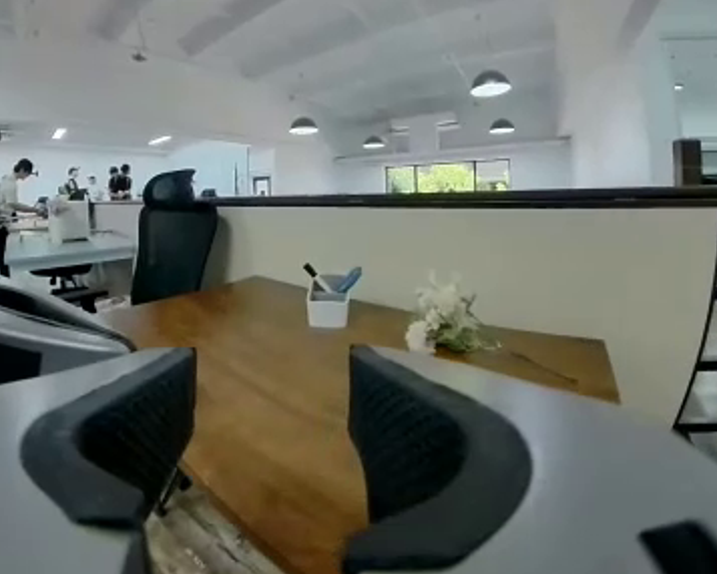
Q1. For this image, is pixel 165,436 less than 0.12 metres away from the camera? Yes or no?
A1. yes

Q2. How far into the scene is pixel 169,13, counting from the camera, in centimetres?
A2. From the lens, pixel 169,13 is about 223 centimetres away.

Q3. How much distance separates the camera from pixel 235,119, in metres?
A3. The depth of pixel 235,119 is 4.21 metres.

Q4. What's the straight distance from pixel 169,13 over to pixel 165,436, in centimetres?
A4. The Euclidean distance from pixel 169,13 to pixel 165,436 measures 455 centimetres.

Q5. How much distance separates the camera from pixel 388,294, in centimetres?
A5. Pixel 388,294 has a depth from the camera of 84 centimetres.

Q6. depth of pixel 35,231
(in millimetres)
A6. The camera sees pixel 35,231 at a depth of 1503 millimetres.

